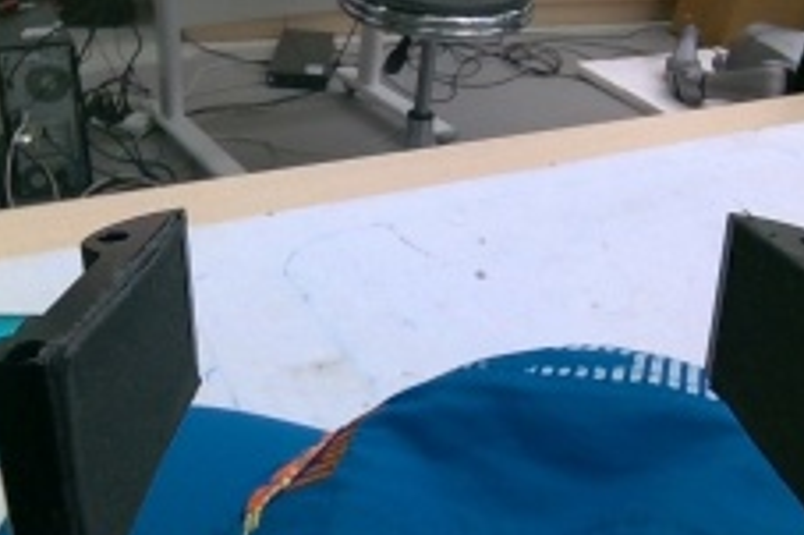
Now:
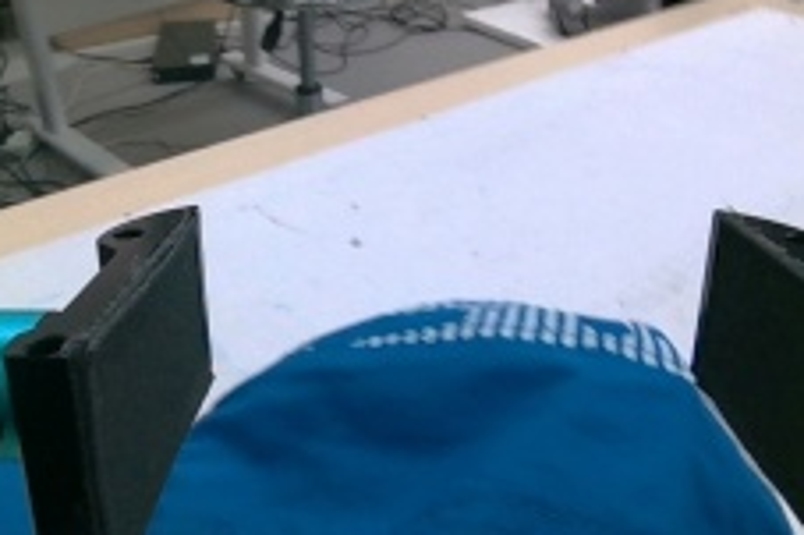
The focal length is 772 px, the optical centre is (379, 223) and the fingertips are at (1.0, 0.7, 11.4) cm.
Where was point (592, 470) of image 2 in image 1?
[746, 520]
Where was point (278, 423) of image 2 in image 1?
[454, 427]
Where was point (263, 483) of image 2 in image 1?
[438, 478]
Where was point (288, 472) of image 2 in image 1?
[461, 472]
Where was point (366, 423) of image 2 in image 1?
[537, 441]
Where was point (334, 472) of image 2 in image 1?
[507, 478]
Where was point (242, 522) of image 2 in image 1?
[418, 507]
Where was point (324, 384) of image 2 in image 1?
[498, 400]
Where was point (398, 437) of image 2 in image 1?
[561, 460]
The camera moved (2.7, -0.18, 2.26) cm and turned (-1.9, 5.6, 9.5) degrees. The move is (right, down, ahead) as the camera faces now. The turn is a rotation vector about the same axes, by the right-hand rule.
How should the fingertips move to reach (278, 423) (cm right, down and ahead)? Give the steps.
Match in image 1: (454, 427)
Lens distortion: small
With the camera's turn undone = (454, 427) rotated by (1.9, -5.6, -9.5) degrees = (408, 390)
Parallax in x = 408 - 278 = 130 px
Pixels from centre = 408 - 379 = 29 px
Depth = (focal length × move right - pixels from centre × move ahead) / parallax = (772 × 2.7 - 29 × 2.26) / 130 = (2084.4 - 65.54) / 130 = 2018.86 / 130 = 15.5 cm
Right of the camera = (x - centre x) × depth / focal length = (278 - 379) × 15.5 / 772 = -2.0 cm
Down from the camera = (y - centre y) × depth / focal length = (423 - 223) × 15.5 / 772 = 4.0 cm
From the fingertips = (right, down, depth) - fingertips = (-2.0, 4.0, 15.5) - (1.0, 0.7, 11.4) = (-3.0, 3.3, 4.1) cm
Between the fingers? no
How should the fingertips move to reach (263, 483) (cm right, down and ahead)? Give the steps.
Match in image 1: (438, 478)
Lens distortion: small
With the camera's turn undone = (438, 478) rotated by (1.9, -5.6, -9.5) degrees = (401, 442)
Parallax in x = 401 - 263 = 138 px
Pixels from centre = 401 - 379 = 22 px
Depth = (focal length × move right - pixels from centre × move ahead) / parallax = (772 × 2.7 - 22 × 2.26) / 138 = (2084.4 - 49.72) / 138 = 2034.68 / 138 = 14.7 cm
Right of the camera = (x - centre x) × depth / focal length = (263 - 379) × 14.7 / 772 = -2.2 cm
Down from the camera = (y - centre y) × depth / focal length = (483 - 223) × 14.7 / 772 = 5.0 cm
From the fingertips = (right, down, depth) - fingertips = (-2.2, 5.0, 14.7) - (1.0, 0.7, 11.4) = (-3.2, 4.3, 3.3) cm
Between the fingers? no
